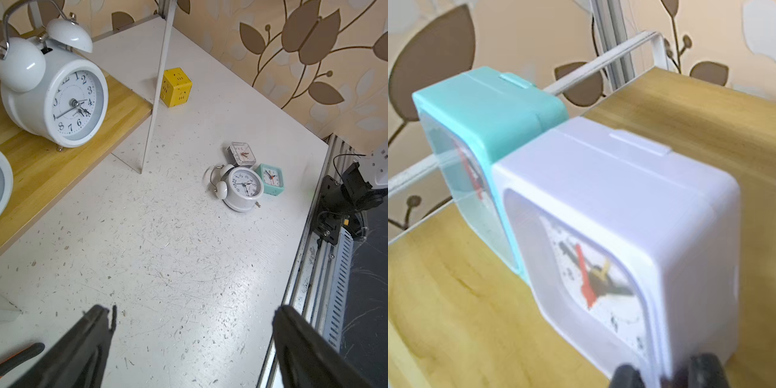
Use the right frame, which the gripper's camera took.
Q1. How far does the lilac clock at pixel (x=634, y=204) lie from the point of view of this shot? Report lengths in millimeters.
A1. 88 millimeters or so.

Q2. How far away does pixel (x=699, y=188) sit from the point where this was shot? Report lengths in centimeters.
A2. It's roughly 8.6 centimeters from the lens.

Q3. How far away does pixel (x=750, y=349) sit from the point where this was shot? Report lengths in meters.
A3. Pixel (x=750, y=349) sits about 0.118 meters away.

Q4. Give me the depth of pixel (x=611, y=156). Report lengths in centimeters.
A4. About 10.4 centimeters from the camera.

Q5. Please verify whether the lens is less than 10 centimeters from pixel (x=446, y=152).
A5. no

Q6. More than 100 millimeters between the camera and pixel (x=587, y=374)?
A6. yes

